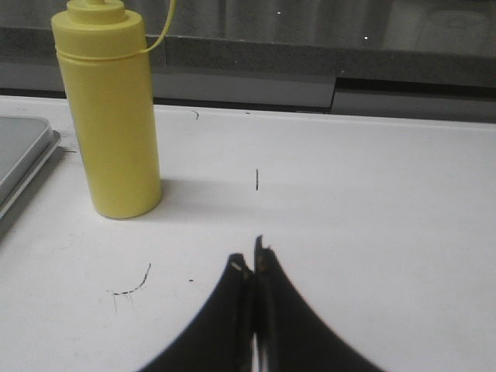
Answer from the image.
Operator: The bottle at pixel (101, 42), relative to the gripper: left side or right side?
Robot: Left, I think.
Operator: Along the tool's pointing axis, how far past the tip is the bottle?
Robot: Approx. 6.5 in.
